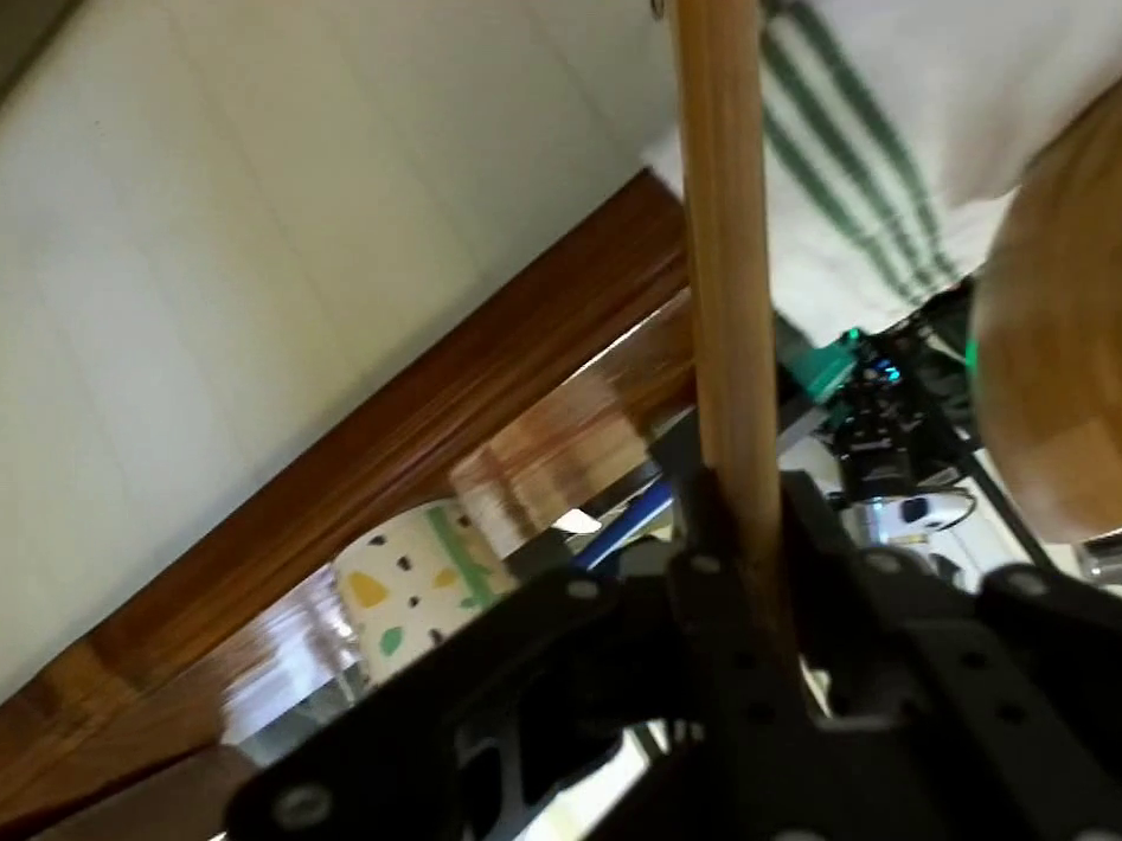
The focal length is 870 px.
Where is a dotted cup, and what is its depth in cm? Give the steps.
Location: (409, 581)
Endpoints: (351, 625), (480, 533)
Size in the image = √((480 − 351)² + (625 − 533)²) = 158 px
True size ≈ 6.1 cm
Distance = focal length × true size ÷ size in the image = 870 × 6.1 ÷ 158 = 33.6 cm
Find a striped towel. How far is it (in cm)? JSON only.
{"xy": [871, 167], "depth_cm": 26.7}
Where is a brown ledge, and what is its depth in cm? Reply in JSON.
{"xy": [396, 437], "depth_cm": 31.4}
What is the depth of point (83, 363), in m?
0.520
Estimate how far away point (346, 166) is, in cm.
44.6
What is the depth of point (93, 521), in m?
0.516
